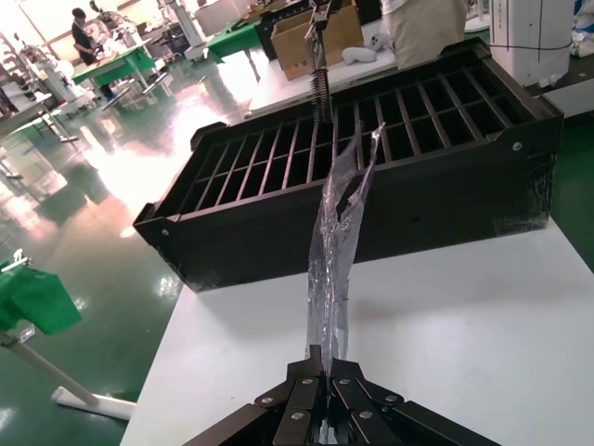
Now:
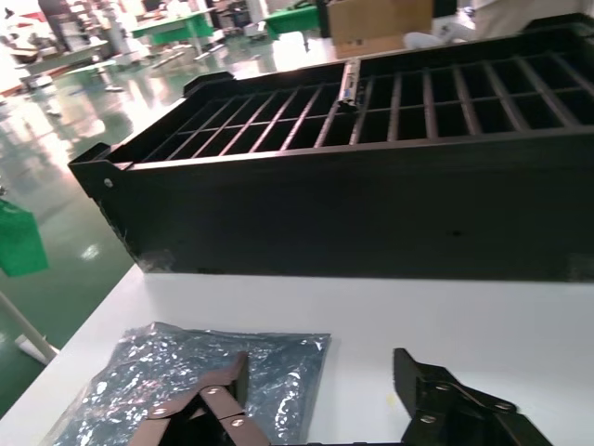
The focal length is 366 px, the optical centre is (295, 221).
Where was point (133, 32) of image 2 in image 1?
[74, 79]
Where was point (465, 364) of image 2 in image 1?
[442, 297]
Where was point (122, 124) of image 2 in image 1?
[89, 172]
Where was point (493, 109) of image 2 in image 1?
[426, 125]
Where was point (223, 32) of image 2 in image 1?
[163, 61]
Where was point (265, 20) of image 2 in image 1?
[208, 47]
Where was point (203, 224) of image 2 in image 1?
[243, 247]
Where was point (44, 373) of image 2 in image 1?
[151, 382]
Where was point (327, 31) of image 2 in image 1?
[273, 55]
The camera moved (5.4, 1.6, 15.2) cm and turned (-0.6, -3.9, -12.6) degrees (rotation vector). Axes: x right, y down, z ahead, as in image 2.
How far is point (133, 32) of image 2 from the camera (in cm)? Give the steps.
Match in image 1: (74, 79)
Lens distortion: small
Corrected for the turn = (74, 79) rotated by (0.6, 3.9, 12.6) degrees = (141, 39)
Shift in x = 141 - 133 = 8 px, too small to triangulate
Depth ≈ 577.8 cm
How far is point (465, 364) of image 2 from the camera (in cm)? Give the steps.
Match in image 1: (442, 297)
Lens distortion: small
Corrected for the turn = (442, 297) rotated by (0.6, 3.9, 12.6) degrees = (451, 329)
Shift in y = 329 - 364 = -35 px
Pixels from centre = 329 - 221 = 108 px
Depth = (focal length × move down - pixels from centre × move ahead) / shift = (366 × 1.6 - 108 × 15.2) / (-35) = (585.6 - 1641.6) / (-35) = -1056 / (-35) = 30.2 cm
